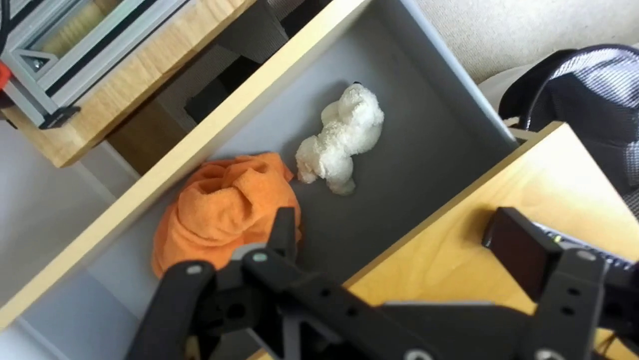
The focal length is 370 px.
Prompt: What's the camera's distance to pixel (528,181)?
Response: I'd estimate 425 mm.

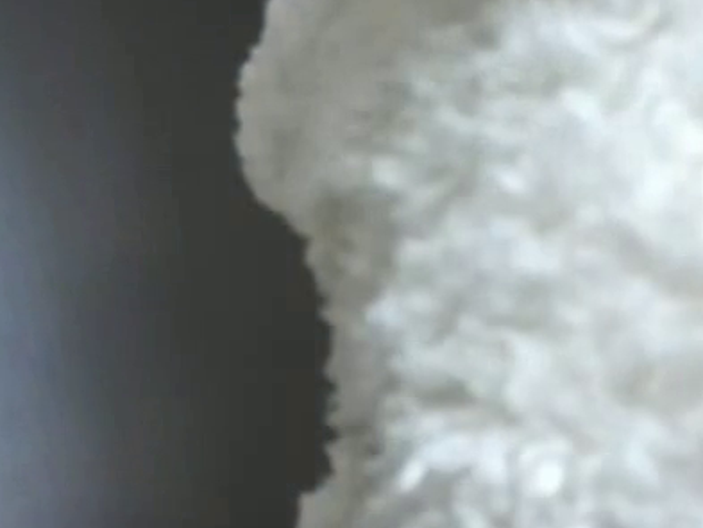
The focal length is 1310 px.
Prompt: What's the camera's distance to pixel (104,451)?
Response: I'd estimate 447 mm.

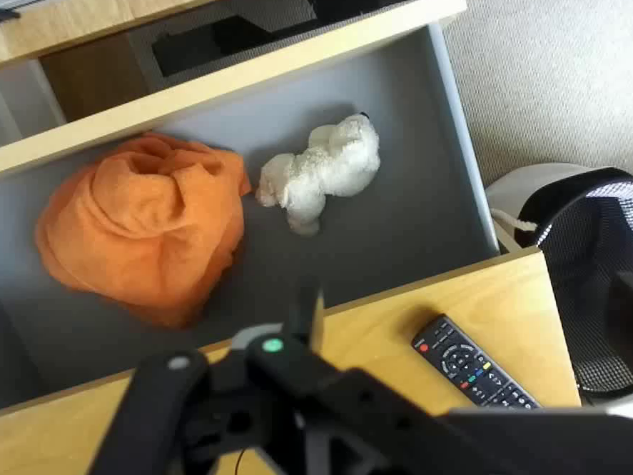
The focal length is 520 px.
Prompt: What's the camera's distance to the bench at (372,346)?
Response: I'd estimate 569 mm.

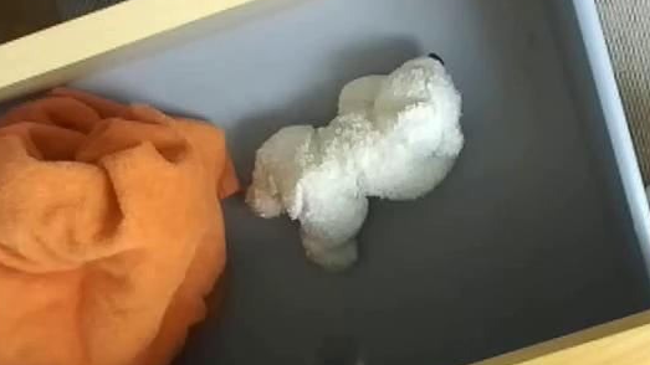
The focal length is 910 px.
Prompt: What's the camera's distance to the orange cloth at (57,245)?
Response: I'd estimate 664 mm.

